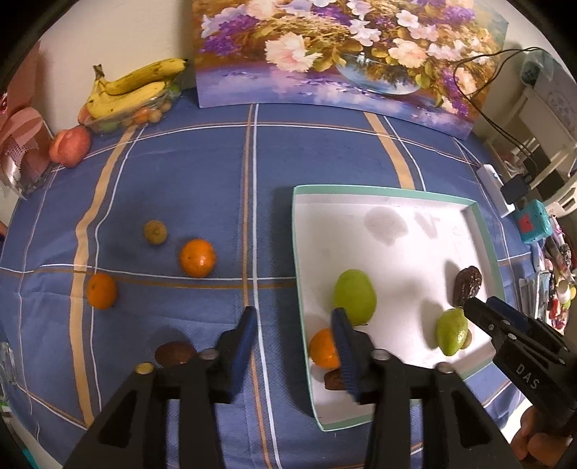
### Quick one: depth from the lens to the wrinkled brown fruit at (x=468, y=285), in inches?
8 inches

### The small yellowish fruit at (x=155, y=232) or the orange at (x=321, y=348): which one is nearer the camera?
the orange

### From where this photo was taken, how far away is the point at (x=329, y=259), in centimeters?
22 centimeters

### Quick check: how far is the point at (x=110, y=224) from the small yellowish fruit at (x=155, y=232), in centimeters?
9 centimeters

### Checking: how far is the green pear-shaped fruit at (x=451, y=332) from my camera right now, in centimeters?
18 centimeters

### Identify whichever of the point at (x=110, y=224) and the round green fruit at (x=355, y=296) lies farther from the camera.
the point at (x=110, y=224)

